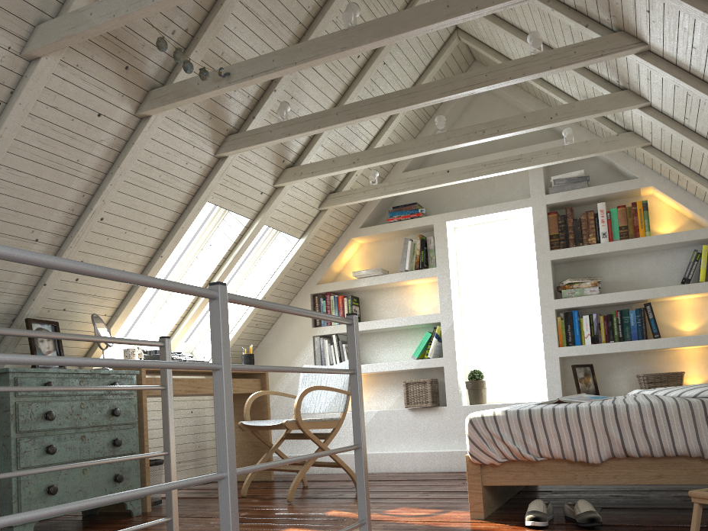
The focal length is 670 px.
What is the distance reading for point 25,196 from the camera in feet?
9.73

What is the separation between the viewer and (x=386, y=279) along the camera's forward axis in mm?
5028

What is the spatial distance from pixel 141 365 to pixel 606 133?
3.83 metres

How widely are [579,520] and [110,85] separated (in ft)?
8.49

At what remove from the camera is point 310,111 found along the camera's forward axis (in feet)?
13.2

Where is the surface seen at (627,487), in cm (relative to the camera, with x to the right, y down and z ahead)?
(139, 113, 331)

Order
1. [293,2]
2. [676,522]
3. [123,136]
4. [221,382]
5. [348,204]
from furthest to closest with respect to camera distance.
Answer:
[348,204]
[293,2]
[123,136]
[676,522]
[221,382]

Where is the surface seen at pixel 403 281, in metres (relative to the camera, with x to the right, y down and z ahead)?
(0.37, 0.12, 4.98)

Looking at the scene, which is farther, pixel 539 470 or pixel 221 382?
pixel 539 470

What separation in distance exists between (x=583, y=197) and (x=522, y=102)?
81 centimetres

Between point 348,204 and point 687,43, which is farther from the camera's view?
point 348,204

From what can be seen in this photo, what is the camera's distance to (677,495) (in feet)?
9.86

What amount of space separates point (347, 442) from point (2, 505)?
2.65 m

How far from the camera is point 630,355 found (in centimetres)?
444

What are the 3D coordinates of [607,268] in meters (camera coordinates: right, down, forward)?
(1.71, 0.03, 4.60)

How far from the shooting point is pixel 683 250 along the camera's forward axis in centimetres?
443

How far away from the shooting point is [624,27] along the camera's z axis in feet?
9.41

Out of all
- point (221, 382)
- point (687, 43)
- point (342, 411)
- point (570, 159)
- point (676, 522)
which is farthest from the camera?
point (570, 159)

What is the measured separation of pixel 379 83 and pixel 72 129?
203 cm

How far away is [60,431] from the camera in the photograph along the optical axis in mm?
3029

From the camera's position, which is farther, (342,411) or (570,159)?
(570,159)

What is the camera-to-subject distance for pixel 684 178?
3.92 meters

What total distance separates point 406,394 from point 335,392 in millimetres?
942
